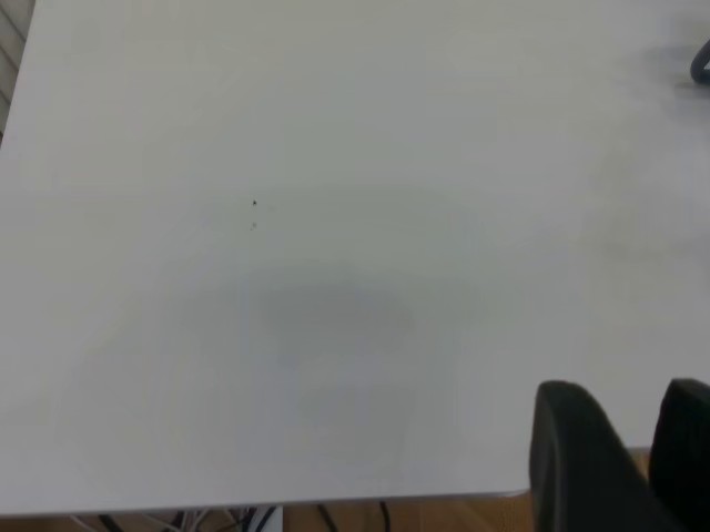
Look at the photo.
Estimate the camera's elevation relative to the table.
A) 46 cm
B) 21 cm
A
